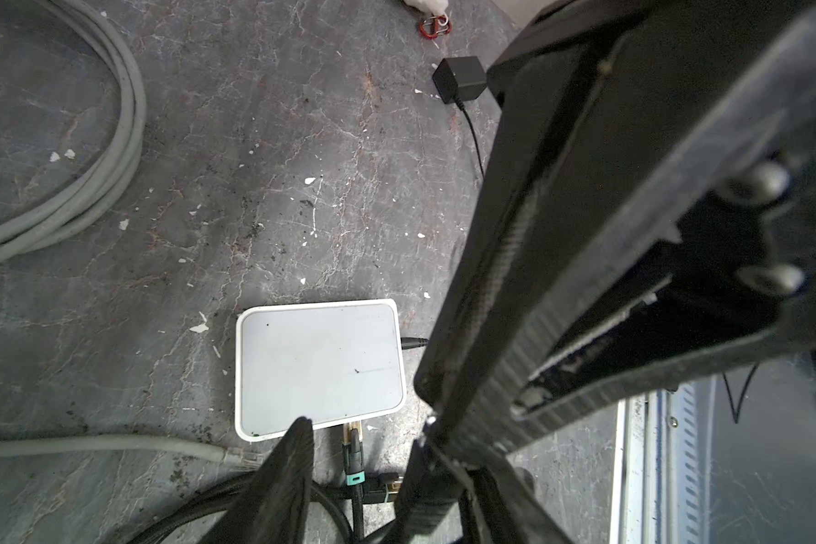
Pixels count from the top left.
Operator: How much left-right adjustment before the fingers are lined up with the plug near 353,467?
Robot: left: 1.6 centimeters
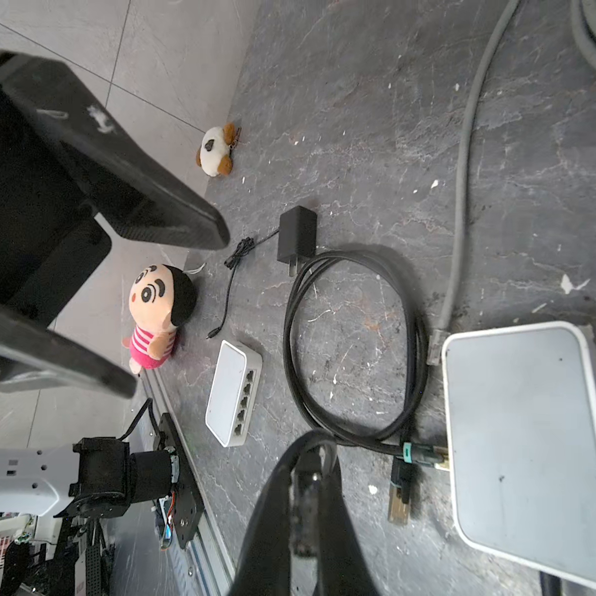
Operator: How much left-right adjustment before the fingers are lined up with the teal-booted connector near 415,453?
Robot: right: 6.9 centimeters
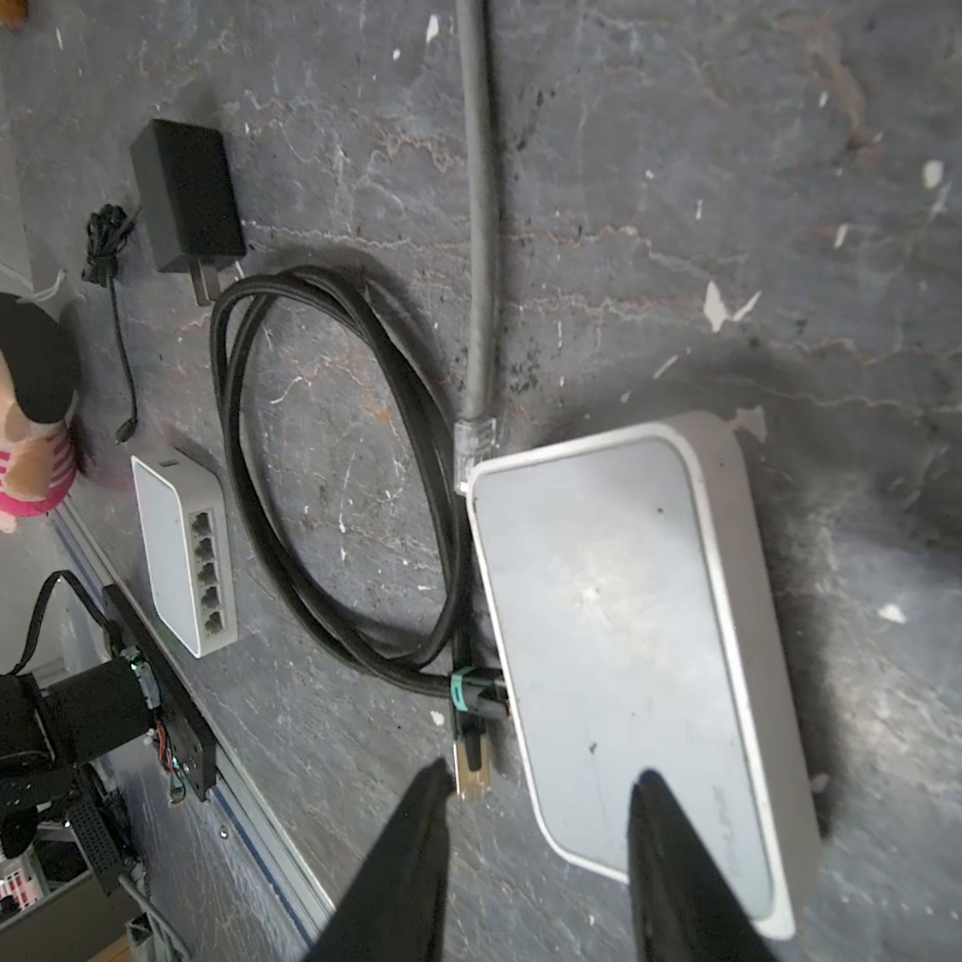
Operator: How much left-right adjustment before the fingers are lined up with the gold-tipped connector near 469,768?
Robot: left: 2.3 centimeters
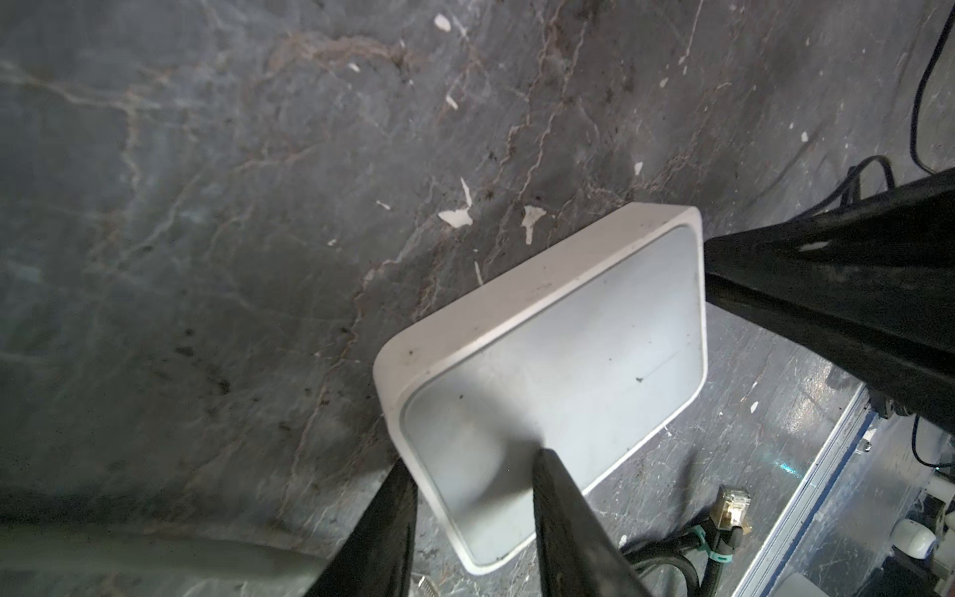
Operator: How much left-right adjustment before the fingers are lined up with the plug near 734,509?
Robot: right: 13.5 centimeters
